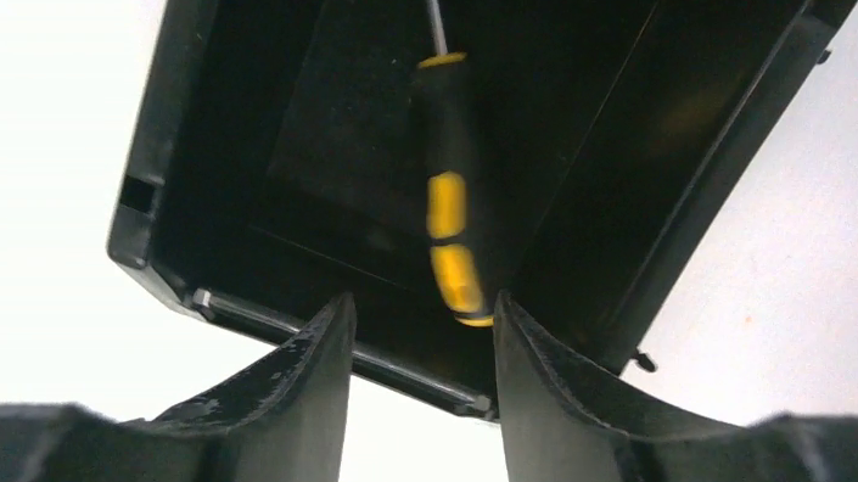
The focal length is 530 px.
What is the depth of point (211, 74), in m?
0.12
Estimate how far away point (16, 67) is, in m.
0.17
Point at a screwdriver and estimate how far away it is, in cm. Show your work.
Location: (442, 95)
Edge pixels: (425, 144), (478, 138)
Apparent size = √((478 − 425)² + (144 − 138)²) = 53 px
Actual size ≈ 1.7 cm
Depth = focal length × actual size / apparent size = 530 × 1.7 / 53 = 17.0 cm
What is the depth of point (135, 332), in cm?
21.0
